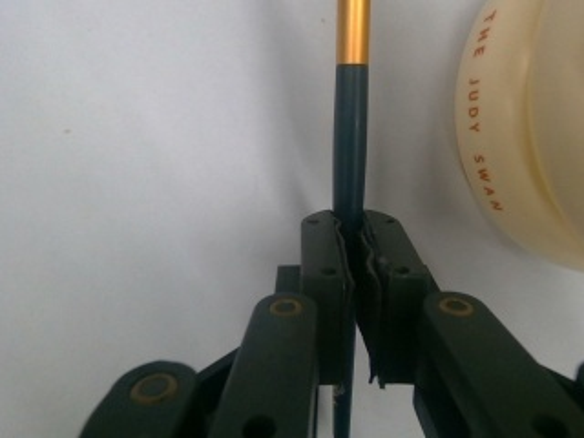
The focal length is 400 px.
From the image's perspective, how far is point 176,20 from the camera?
0.111 m

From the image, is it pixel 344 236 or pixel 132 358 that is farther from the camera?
pixel 132 358

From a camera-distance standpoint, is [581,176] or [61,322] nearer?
[581,176]

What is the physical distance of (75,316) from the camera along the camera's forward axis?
4.74 inches

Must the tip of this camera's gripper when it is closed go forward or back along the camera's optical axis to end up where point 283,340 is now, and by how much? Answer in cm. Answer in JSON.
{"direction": "back", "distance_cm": 4.8}

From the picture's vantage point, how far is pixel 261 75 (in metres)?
0.116

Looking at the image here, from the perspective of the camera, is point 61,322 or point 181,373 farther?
point 61,322

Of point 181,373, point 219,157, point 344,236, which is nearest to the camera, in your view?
point 181,373

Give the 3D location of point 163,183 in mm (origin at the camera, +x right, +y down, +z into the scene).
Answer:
(-37, -10, 117)

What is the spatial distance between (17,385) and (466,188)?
5.97 inches

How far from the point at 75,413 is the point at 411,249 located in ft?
0.374

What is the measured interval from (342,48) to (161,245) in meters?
0.075

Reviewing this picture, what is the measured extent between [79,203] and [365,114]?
84 millimetres

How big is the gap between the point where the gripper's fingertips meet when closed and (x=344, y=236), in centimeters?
1.5

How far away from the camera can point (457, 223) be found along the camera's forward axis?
0.129 meters

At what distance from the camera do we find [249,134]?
0.387 feet

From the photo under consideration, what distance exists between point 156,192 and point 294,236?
0.141 feet

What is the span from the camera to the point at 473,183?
11.3 cm

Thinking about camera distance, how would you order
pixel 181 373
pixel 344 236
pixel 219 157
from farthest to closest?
pixel 219 157 > pixel 344 236 > pixel 181 373

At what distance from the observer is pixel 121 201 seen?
11.7 cm

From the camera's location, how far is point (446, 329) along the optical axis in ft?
0.209

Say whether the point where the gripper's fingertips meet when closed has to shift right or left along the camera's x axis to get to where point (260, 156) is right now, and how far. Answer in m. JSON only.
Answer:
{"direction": "left", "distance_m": 0.024}

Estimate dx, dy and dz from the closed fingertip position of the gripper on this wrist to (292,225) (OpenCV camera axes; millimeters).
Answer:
(-14, -7, 12)

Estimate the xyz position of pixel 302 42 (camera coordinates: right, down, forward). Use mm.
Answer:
(3, -51, 115)

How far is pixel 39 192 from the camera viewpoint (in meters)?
0.114

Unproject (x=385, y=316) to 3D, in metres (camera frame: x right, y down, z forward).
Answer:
(0.019, 0.019, 0.077)
